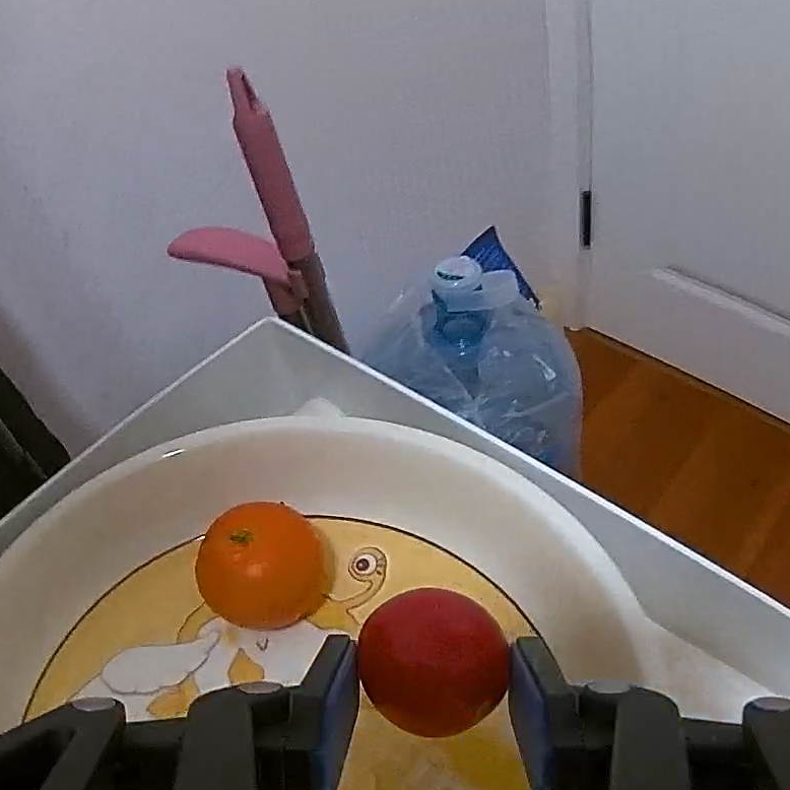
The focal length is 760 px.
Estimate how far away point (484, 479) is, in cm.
20.6
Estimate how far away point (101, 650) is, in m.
0.21
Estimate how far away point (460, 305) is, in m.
0.77
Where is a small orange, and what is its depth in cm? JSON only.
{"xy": [262, 558], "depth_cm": 19.7}
